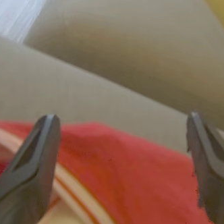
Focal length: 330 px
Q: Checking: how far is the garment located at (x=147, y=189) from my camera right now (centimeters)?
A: Close to 21.1cm.
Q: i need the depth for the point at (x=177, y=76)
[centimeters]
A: Its depth is about 59.6cm.
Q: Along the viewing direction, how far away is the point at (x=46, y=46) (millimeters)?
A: Estimated at 553mm.
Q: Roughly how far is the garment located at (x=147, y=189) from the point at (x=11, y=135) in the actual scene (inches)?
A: Roughly 3.5in in a straight line.
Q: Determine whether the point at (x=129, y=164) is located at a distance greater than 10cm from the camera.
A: Yep.
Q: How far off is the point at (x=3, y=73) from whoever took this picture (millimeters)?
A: It's 310mm away.
